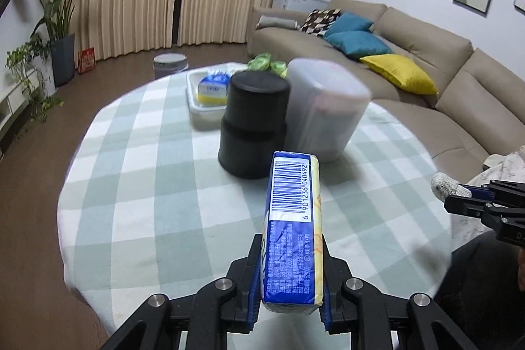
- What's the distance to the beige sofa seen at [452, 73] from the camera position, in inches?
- approximately 37.5 inches
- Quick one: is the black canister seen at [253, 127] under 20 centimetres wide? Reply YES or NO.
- YES
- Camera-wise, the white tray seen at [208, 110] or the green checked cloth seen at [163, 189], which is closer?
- the green checked cloth
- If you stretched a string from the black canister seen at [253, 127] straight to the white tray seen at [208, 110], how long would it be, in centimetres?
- approximately 13.0 centimetres
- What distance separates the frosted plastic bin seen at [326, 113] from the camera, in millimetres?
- approximately 246 millimetres
